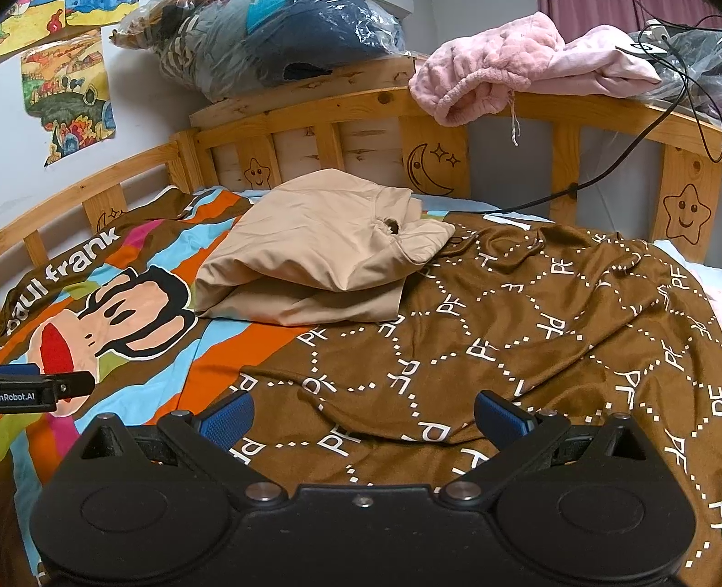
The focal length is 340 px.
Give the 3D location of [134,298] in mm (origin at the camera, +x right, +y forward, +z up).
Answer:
(-354, 445, -4)

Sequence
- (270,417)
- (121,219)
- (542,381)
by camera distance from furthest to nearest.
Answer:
(121,219) → (270,417) → (542,381)

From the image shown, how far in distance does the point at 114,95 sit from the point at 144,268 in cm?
58.4

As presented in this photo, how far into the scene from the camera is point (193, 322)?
37.5 centimetres

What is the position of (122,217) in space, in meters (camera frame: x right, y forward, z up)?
(-0.584, 0.671, 0.194)

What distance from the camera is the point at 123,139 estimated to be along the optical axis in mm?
694

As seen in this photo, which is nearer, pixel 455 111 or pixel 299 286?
pixel 299 286

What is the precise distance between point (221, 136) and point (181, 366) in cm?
68.8

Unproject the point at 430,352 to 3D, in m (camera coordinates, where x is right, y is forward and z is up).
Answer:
(0.056, 0.269, -0.048)

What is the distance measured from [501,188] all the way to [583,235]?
0.211m

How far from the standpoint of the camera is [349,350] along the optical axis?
0.303 metres

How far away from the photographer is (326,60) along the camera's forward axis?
510 millimetres

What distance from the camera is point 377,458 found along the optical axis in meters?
0.205

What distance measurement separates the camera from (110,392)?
0.277 meters

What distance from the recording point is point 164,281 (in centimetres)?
47.9

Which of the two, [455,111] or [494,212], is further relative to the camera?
[494,212]

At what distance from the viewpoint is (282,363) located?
0.289 meters

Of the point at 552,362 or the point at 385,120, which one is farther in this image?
the point at 385,120

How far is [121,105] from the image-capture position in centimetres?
65.4

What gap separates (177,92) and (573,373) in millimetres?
1123

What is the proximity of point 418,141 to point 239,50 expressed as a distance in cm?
42.0

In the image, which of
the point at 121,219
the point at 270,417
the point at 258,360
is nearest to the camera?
the point at 270,417

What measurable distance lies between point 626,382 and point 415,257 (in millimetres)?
220
